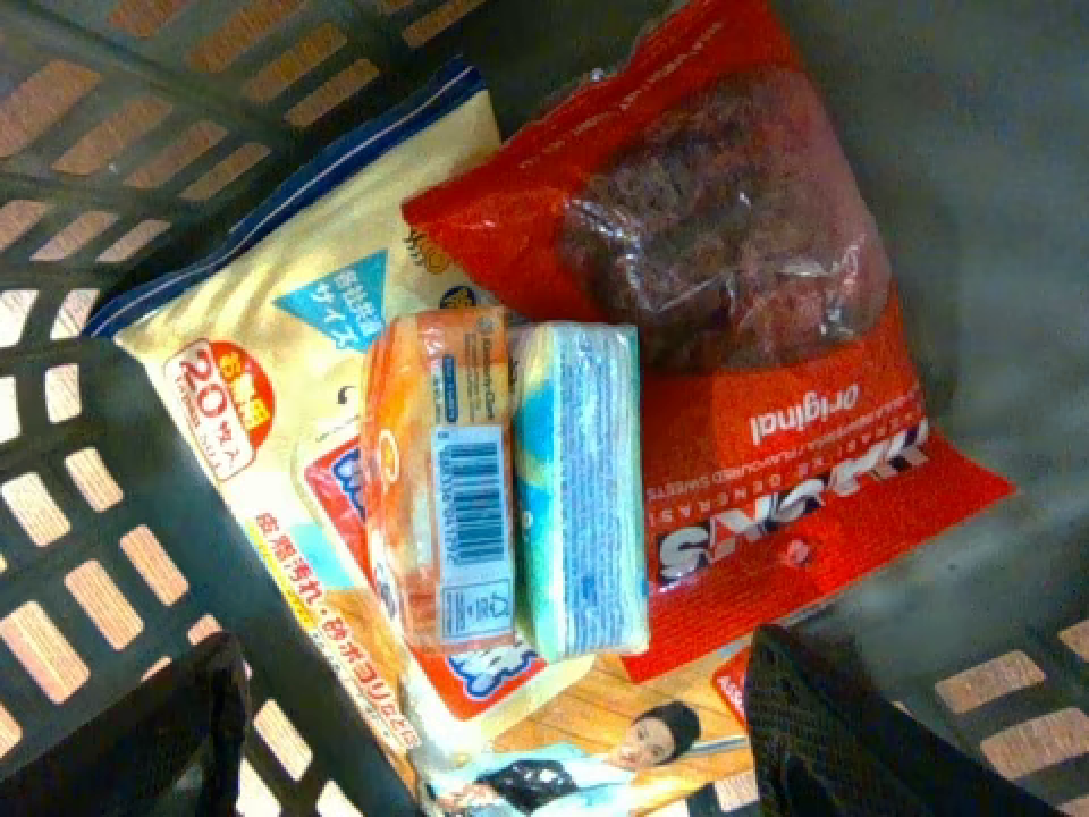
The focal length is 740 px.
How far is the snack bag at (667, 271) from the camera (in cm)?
19.1
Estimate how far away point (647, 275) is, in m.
0.184
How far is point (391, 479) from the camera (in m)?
0.158
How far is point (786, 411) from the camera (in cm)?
18.9
